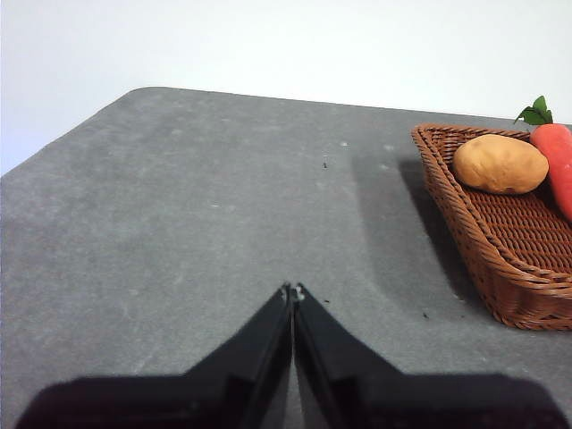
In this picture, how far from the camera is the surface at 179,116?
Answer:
0.613 metres.
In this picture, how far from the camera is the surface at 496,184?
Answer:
0.427 metres.
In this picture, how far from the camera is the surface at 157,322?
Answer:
0.272 metres.
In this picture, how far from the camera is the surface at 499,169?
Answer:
0.418 metres.
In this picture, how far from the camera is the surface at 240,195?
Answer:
0.424 metres.
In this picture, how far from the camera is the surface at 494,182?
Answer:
0.426 metres.
